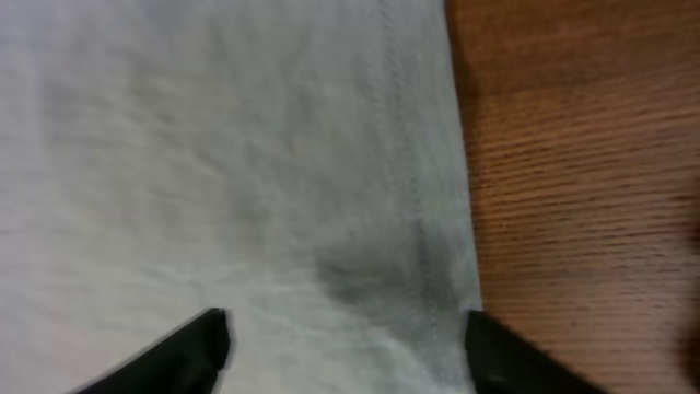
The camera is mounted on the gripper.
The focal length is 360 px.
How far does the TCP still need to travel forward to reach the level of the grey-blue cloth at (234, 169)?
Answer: 1.4 inches
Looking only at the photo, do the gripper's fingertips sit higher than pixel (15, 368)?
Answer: Yes
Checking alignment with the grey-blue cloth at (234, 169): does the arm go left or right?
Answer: Left
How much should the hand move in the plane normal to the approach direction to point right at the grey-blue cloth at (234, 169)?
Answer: 1.4 inches left, then 1.3 inches up
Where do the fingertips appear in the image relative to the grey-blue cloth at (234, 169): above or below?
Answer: Below
